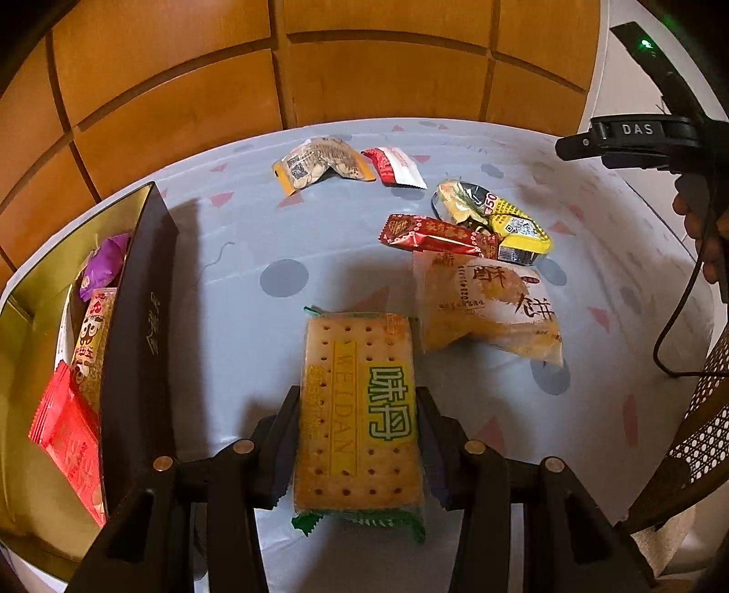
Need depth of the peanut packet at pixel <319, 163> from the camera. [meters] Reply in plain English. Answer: The camera is 0.222 metres from the peanut packet at pixel <319, 163>.
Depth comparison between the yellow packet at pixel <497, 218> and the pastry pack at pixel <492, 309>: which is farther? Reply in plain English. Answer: I think the yellow packet.
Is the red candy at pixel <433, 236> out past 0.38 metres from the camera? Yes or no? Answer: No
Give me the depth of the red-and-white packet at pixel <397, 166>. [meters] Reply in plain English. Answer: I'd say 0.236 metres.
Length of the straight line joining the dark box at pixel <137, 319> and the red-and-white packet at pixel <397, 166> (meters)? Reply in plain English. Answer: The distance is about 0.242 metres.
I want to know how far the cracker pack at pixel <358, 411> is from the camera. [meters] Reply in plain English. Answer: It's roughly 0.103 metres from the lens.
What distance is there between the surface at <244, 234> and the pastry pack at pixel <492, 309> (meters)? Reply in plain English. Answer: Close to 0.180 metres.
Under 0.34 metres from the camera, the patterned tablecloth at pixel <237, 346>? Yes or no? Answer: Yes
